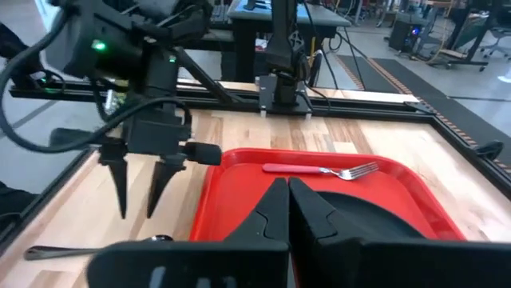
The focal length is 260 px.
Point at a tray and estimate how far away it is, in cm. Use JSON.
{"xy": [393, 188], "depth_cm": 43.3}
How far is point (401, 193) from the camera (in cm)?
42.4
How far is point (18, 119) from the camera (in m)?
2.00
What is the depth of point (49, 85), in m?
0.61
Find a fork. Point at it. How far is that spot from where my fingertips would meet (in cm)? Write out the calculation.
Where the fingertips would meet: pixel (283, 191), depth ~ 10.9 cm
Fork: pixel (348, 174), depth ~ 45.0 cm
Forward = object depth - fingertip depth = 45.0 - 10.9 = 34.1 cm
Right of the fingertips ~ 14.6 cm
Down from the fingertips ~ 3.0 cm
Total distance = sqrt(forward**2 + right**2 + down**2) = sqrt(34.1**2 + 14.6**2 + 3.0**2) = 37.2 cm
